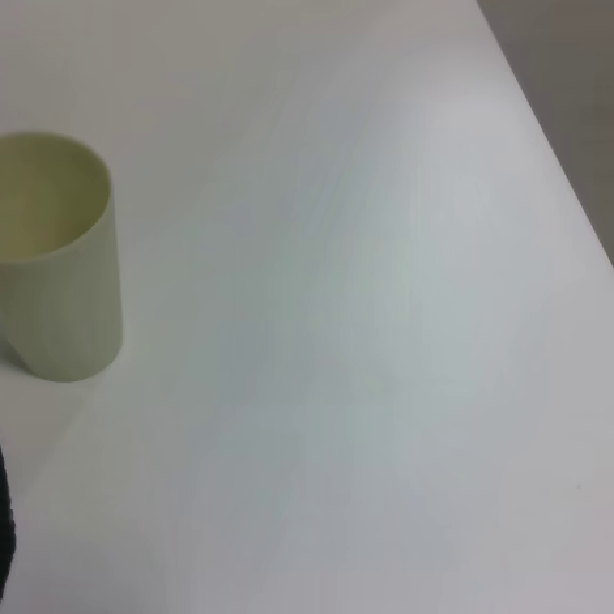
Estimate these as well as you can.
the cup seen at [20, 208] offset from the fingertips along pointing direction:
246mm
